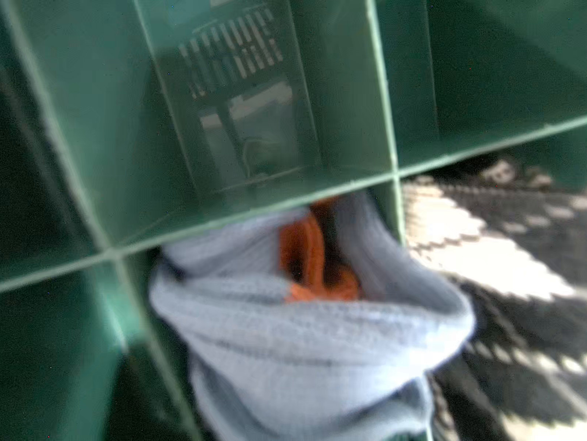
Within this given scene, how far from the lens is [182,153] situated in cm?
10.7

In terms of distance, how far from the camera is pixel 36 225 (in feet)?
0.352

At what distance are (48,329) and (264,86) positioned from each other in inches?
5.01

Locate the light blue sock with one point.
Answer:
[294,335]

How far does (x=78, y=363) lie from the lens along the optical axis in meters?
0.112

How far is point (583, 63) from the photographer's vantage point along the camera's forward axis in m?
0.058

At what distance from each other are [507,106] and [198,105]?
115 millimetres

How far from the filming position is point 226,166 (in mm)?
111

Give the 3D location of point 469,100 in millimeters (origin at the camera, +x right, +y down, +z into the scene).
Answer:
(69, -43, 93)

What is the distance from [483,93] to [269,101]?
8.2 centimetres

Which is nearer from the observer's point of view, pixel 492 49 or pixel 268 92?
pixel 492 49

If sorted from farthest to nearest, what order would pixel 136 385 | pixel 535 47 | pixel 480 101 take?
1. pixel 136 385
2. pixel 480 101
3. pixel 535 47

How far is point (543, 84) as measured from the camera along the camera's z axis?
0.067 meters

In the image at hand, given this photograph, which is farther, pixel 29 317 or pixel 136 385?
pixel 136 385

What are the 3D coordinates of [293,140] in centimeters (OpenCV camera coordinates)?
(0.0, -3.4, 11.2)

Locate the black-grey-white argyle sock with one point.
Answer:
(522, 267)

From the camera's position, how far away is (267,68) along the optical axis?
0.344ft

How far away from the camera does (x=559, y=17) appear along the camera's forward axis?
6.1 cm

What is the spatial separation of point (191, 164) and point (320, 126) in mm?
58
